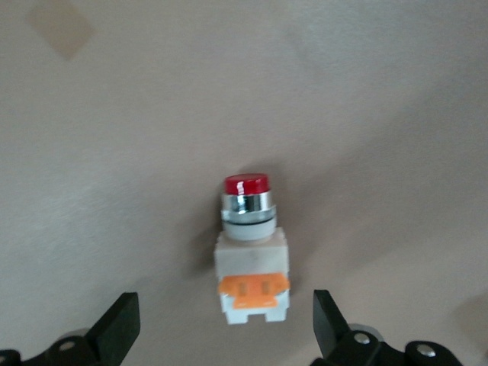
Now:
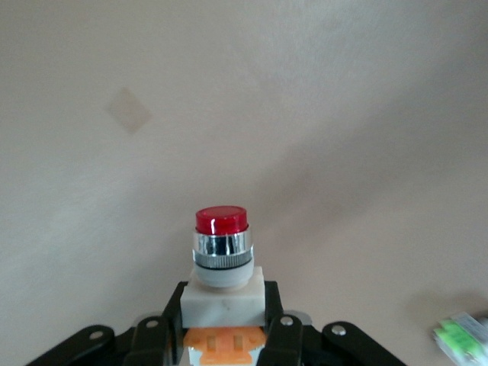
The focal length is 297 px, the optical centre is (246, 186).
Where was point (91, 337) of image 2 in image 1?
on the gripper
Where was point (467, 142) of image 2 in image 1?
out of view
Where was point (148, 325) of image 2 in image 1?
on the gripper
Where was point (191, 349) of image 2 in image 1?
moved
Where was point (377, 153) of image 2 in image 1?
[429, 92]
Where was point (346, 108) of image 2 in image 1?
[384, 20]
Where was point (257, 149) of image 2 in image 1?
[248, 83]
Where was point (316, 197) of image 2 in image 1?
[335, 159]
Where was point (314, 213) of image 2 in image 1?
[332, 184]
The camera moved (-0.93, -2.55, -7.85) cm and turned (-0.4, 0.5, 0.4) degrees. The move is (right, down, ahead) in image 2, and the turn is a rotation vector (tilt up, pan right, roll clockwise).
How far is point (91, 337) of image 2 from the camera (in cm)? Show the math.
Match in image 1: it moves with the camera, so can't triangulate
Estimated depth ≈ 10.5 cm
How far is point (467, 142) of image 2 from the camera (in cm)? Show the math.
Match in image 1: out of view, so can't triangulate
Estimated depth ≈ 23.3 cm
